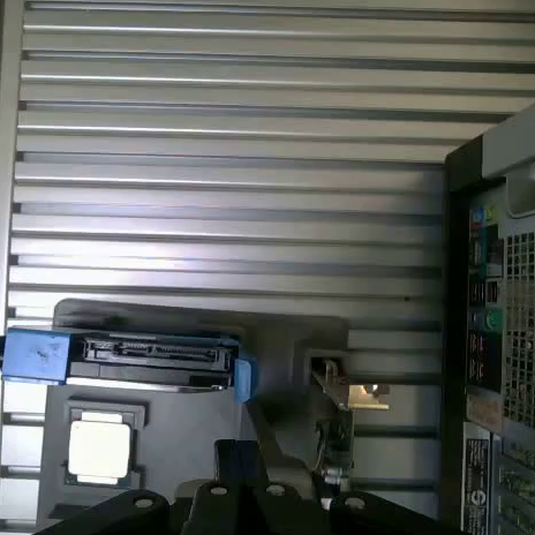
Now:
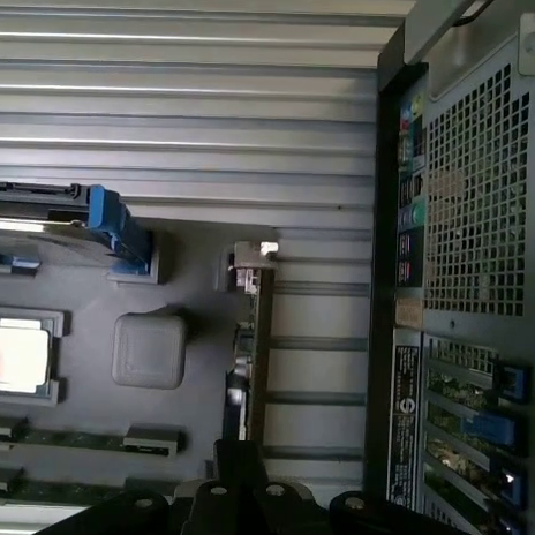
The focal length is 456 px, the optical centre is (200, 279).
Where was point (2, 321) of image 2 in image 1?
[84, 414]
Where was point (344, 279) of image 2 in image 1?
[414, 368]
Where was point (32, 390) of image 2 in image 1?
[114, 482]
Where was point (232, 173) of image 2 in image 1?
[303, 265]
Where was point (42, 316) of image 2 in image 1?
[122, 410]
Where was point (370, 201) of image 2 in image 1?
[439, 293]
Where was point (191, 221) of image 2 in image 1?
[265, 314]
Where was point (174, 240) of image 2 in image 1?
[251, 336]
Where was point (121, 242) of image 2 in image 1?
hidden
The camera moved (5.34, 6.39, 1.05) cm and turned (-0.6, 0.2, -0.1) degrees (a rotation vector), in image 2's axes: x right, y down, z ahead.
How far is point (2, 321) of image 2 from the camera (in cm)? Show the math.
Match in image 1: (84, 414)
Lens distortion: small
Corrected for the turn = (84, 414) rotated by (0.6, -0.2, 0.1) degrees = (82, 409)
Disparity in y = 409 - 321 = 88 px
Pixels from centre = 409 - 279 = 130 px
Depth = (focal length * move down - pixels from centre * move ahead) / disparity = (456 * 6.39 - 130 * 1.05) / 88 = (2913.84 - 136.5) / 88 = 2777.34 / 88 = 31.6 cm
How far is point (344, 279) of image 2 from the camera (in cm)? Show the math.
Match in image 1: (414, 368)
Lens distortion: small
Corrected for the turn = (414, 368) rotated by (0.6, -0.2, 0.1) degrees = (411, 363)
Disparity in y = 363 - 279 = 84 px
Pixels from centre = 363 - 279 = 84 px
Depth = (focal length * move down - pixels from centre * move ahead) / disparity = (456 * 6.39 - 84 * 1.05) / 84 = (2913.84 - 88.2) / 84 = 2825.64 / 84 = 33.6 cm
